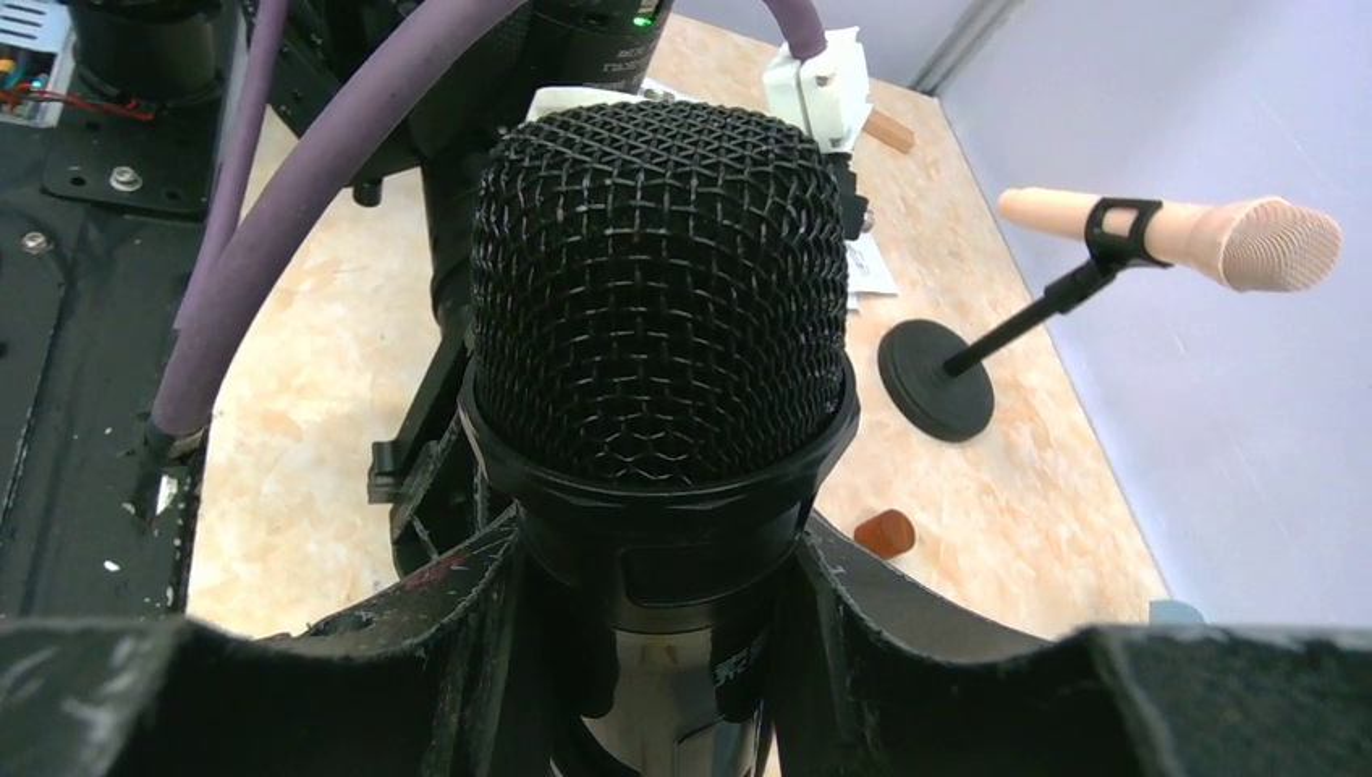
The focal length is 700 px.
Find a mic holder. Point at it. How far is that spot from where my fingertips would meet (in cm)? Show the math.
Where the fingertips would meet: pixel (667, 490), depth ≈ 14.9 cm
Mic holder: pixel (935, 376), depth ≈ 57.4 cm
Ahead = object depth − fingertip depth = 57.4 − 14.9 = 42.5 cm
Right of the fingertips ≈ 20.9 cm
Down from the fingertips ≈ -3.4 cm
Distance = √(ahead² + right² + down²) = √(42.5² + 20.9² + (-3.4)²) = 47.5 cm
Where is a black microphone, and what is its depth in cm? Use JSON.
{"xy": [659, 392], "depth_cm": 7.8}
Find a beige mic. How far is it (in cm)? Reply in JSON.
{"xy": [1259, 243], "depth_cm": 35.4}
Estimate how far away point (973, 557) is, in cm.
52.0
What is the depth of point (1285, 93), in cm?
57.1
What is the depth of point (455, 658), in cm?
6.9
